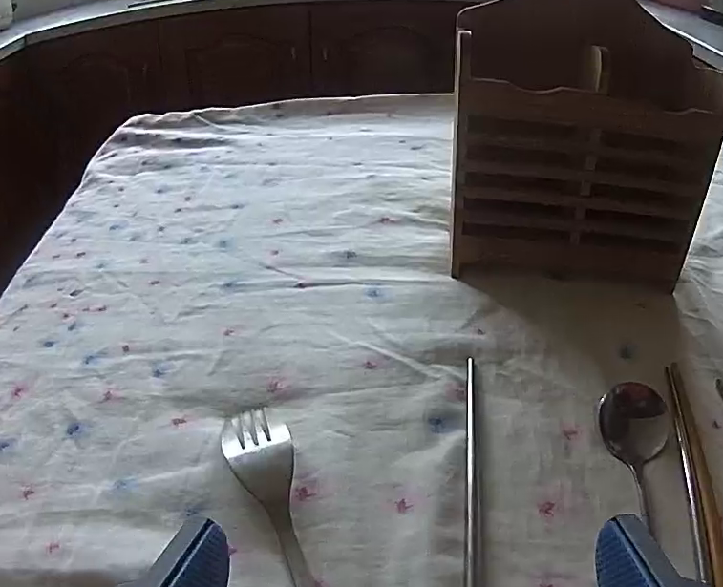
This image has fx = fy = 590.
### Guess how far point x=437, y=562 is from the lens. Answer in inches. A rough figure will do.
8 inches

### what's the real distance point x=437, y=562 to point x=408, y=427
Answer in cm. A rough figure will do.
7 centimeters

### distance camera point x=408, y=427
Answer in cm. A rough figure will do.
24 centimeters

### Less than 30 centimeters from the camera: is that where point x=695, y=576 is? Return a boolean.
True

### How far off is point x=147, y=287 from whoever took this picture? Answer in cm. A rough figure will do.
34 centimeters

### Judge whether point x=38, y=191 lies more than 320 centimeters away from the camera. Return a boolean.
False

